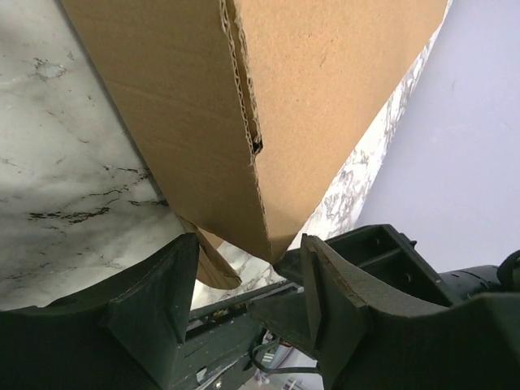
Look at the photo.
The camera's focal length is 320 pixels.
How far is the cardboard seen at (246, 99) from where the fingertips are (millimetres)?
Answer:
Around 82 millimetres.
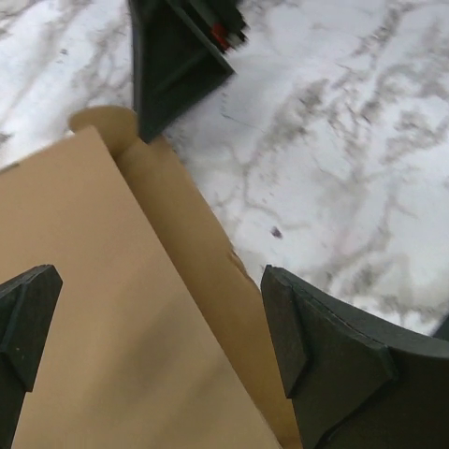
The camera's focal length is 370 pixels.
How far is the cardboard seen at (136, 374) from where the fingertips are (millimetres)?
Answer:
Around 97 millimetres.
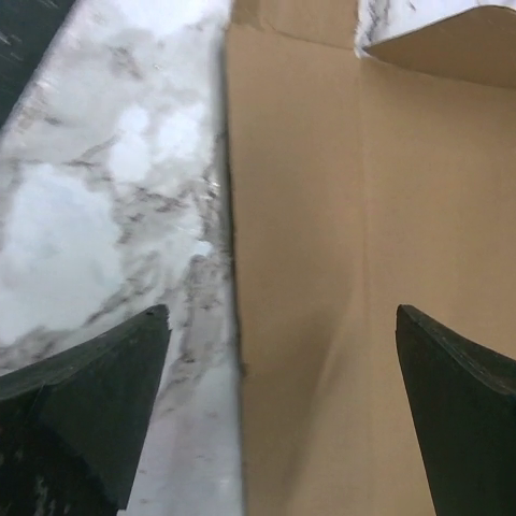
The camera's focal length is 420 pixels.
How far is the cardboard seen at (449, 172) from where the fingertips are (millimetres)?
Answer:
Around 117 millimetres.
